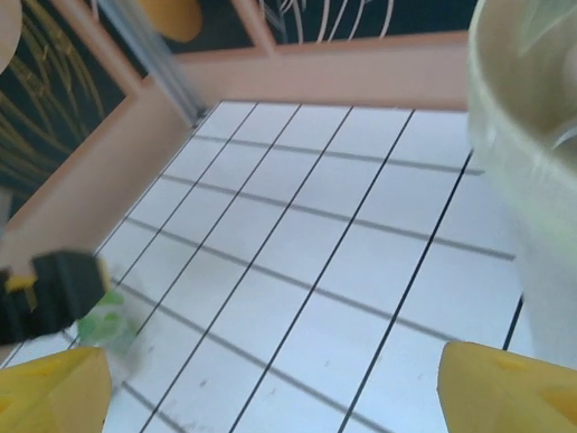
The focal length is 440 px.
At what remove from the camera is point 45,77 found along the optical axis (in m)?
0.68

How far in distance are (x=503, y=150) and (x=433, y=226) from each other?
0.35 meters

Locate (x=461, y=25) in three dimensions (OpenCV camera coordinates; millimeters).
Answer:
(195, -216, 501)

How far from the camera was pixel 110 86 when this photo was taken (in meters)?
0.77

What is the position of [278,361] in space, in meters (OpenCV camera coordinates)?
(-0.010, 0.153, 0.469)

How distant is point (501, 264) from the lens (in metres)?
0.44

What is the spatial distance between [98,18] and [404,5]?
1.700 feet

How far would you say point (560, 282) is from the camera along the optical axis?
0.618ft

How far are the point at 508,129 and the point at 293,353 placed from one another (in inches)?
14.45

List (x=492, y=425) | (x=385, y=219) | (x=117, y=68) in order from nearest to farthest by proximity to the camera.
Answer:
(x=492, y=425) → (x=385, y=219) → (x=117, y=68)

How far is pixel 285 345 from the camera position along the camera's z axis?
1.567 feet

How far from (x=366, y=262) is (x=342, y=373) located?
0.13 m

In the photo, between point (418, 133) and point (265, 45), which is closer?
point (418, 133)

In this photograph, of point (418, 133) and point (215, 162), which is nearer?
point (418, 133)

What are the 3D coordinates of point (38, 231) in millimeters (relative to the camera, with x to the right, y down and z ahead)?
(-419, 24, 714)

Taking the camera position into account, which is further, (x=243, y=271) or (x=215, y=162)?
(x=215, y=162)

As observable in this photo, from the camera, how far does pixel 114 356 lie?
1.711 ft

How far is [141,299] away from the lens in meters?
0.61

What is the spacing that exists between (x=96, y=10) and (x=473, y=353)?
2.713 ft

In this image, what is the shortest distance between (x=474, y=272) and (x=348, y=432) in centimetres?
19.5

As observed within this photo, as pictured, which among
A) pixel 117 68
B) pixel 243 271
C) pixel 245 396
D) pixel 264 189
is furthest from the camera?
pixel 117 68

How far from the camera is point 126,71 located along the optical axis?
79.2cm

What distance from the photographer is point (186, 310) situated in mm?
563
